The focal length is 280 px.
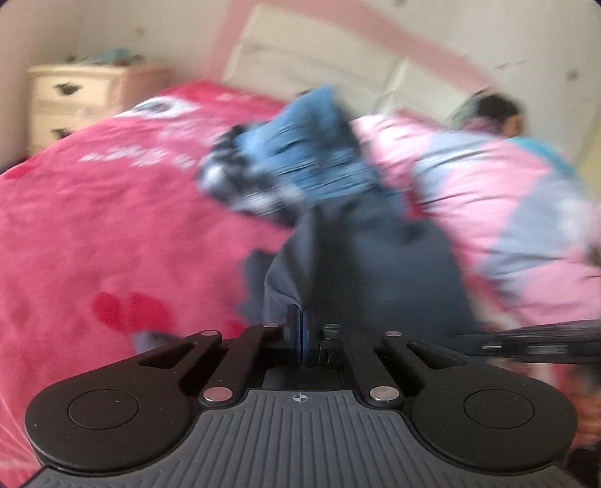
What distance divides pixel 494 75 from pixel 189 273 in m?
1.445

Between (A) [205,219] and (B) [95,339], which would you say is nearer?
(B) [95,339]

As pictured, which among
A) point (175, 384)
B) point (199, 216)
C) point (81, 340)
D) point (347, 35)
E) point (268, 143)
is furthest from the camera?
point (347, 35)

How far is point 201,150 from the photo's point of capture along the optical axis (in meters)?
0.444

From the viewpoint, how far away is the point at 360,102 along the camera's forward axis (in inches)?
38.20

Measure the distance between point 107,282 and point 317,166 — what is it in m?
0.317

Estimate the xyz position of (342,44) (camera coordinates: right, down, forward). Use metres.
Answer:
(0.153, -0.770, 0.856)

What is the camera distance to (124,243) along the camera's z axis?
23.4cm

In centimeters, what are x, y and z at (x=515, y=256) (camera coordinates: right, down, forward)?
(39.8, 1.7, 41.4)

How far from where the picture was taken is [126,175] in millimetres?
311

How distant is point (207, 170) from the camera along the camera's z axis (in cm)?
36.9

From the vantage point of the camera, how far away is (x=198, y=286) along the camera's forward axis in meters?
0.240

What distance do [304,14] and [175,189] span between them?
0.944 meters

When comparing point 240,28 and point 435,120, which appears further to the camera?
point 435,120

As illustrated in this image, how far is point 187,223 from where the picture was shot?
29.5cm

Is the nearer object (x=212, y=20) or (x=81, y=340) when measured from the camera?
(x=81, y=340)

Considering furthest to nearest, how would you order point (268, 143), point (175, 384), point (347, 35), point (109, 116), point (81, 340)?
point (347, 35)
point (109, 116)
point (268, 143)
point (81, 340)
point (175, 384)

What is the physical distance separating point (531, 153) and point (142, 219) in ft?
2.456

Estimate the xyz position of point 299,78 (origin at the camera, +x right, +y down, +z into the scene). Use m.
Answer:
(-0.009, -0.636, 0.924)

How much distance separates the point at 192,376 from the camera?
69 millimetres

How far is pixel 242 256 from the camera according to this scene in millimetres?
293

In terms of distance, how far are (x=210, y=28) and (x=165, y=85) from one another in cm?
31.0

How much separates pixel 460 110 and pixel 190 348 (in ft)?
4.000
